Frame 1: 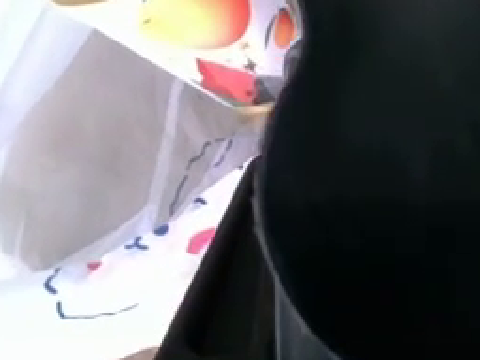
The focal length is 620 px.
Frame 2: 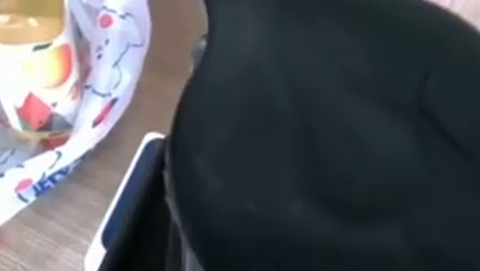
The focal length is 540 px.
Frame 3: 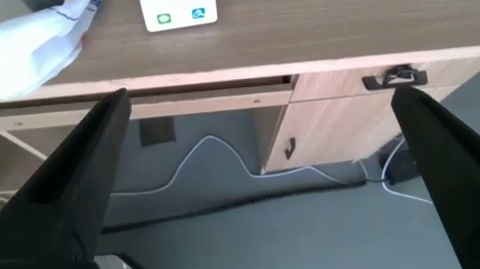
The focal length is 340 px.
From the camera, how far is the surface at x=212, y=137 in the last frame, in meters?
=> 1.175 meters, roughly.
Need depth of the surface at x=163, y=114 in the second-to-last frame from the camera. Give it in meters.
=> Looks like 0.483 meters.
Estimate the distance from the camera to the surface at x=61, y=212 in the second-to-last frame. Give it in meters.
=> I'd estimate 0.415 meters.
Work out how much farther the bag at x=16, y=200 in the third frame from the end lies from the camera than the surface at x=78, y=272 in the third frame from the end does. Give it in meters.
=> Just about 0.129 meters.
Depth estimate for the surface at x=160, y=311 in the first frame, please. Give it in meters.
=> Maybe 0.274 meters.
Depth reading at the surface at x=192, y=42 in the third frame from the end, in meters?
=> The depth is 0.243 meters.
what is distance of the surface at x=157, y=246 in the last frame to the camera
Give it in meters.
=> Roughly 1.053 meters.
